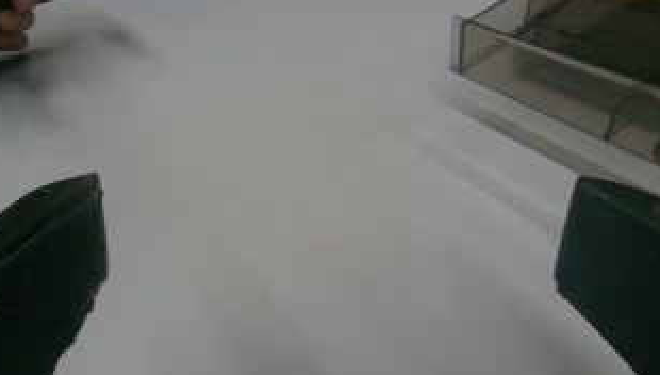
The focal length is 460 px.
**Say the depth of the drawer @ column 609, row 71.**
177 mm.

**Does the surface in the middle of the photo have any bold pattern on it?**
No, it looks plain, with only soft shadows across it.

**How far away does the spot at column 75, row 263 sit from the point where this was shot?**
67 mm.

**The spot at column 433, row 341 is how far from the camera?**
177 mm.

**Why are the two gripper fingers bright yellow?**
They aren't yellow; they're dark, nearly black.

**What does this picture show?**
Two dark gripper fingers reach over a plain pale surface, with a see-through smoky plastic tray or drawer at the upper right and part of a person's hand at the upper left.

